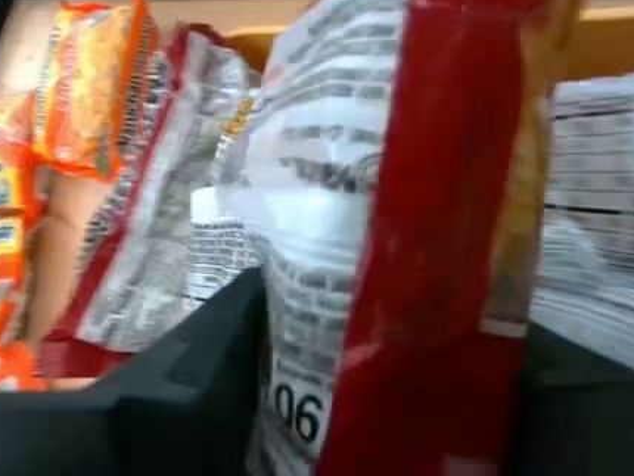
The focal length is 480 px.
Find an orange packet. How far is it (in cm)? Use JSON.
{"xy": [102, 42], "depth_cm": 33.3}
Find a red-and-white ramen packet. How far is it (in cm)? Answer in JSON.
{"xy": [384, 195], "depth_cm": 5.9}
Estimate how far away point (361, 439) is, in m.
0.062
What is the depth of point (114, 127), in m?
0.334
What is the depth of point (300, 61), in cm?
8.0
